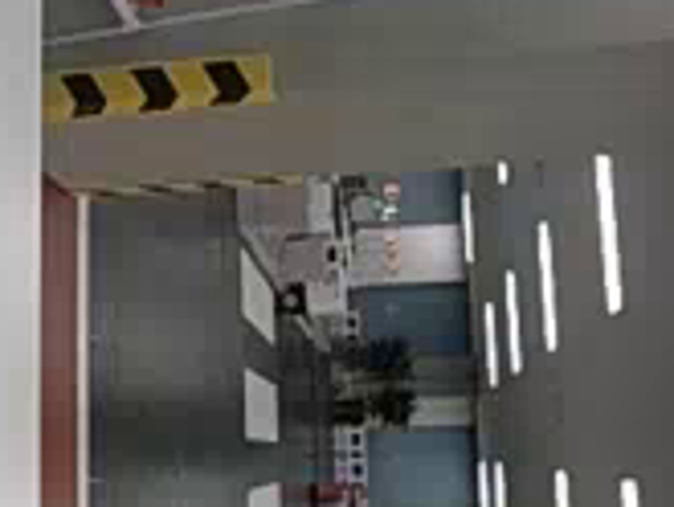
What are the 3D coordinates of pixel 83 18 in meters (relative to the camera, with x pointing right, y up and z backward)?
(-0.667, 0.613, -2.316)

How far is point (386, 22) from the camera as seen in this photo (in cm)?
228.4

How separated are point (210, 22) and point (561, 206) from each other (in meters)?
6.096

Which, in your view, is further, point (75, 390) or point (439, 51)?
point (75, 390)

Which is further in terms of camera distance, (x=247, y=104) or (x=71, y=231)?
(x=71, y=231)

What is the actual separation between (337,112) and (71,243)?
112.1cm

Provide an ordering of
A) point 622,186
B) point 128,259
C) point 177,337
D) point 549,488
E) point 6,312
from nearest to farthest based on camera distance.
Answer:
point 6,312 → point 128,259 → point 177,337 → point 622,186 → point 549,488

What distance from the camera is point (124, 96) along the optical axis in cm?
231.6

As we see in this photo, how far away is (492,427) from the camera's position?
28.278ft

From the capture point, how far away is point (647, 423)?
5846mm

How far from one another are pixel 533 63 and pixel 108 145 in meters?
1.196

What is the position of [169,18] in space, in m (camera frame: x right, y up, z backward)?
(-0.419, 0.578, -2.214)

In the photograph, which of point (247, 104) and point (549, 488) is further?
point (549, 488)

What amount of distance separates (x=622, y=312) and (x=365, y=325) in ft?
12.014

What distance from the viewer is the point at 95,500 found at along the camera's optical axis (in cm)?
307.9

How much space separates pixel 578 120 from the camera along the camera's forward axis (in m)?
2.648

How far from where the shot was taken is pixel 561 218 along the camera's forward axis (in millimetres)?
7986

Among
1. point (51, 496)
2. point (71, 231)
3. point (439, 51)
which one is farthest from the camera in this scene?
point (71, 231)

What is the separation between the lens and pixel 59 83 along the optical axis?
231.2 cm

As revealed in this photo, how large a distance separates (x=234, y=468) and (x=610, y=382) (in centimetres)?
284.5

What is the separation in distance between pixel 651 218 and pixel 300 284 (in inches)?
148.42

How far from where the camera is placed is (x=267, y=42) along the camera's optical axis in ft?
7.542

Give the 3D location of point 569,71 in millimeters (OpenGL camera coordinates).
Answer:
(570, 447, -2340)
